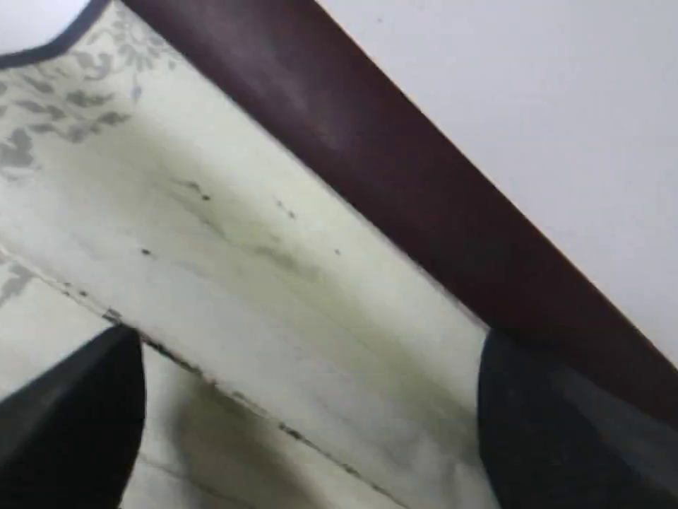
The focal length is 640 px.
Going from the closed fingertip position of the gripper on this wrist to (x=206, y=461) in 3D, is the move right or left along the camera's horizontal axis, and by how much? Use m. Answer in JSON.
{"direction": "left", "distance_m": 0.022}

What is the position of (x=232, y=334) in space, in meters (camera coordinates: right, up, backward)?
(-0.021, -0.016, -0.125)

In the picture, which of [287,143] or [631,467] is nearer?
[631,467]

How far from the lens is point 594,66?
12.3 cm

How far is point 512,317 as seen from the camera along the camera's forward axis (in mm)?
129

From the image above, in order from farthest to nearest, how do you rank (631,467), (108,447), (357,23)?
(357,23)
(108,447)
(631,467)

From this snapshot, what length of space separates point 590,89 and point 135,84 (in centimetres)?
9.0

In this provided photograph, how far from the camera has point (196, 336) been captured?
12.3 centimetres

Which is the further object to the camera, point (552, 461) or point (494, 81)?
point (494, 81)

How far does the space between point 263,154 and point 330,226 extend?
0.020 meters

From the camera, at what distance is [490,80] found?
0.124 m

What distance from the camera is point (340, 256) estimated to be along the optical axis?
129mm

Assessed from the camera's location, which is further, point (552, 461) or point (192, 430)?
point (192, 430)

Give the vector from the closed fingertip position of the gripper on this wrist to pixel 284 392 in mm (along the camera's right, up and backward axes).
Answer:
(-5, -4, -5)

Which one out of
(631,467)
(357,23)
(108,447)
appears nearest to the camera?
(631,467)

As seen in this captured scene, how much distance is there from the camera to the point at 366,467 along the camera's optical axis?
131 mm

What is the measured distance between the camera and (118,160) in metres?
0.123

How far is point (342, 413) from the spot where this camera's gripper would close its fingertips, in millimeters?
13

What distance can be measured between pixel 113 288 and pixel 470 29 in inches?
3.33

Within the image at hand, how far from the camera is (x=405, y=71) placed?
4.89 inches

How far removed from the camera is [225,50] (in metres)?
0.125

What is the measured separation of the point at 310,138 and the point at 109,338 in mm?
54

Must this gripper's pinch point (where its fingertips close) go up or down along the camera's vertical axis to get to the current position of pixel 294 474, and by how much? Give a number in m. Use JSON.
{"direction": "down", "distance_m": 0.023}

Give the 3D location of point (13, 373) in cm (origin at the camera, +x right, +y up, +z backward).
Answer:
(-7.0, -2.5, -13.6)

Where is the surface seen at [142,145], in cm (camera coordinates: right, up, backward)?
(-4.0, 2.2, -12.5)

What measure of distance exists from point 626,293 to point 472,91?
0.161 feet

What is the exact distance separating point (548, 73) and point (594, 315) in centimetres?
4.8
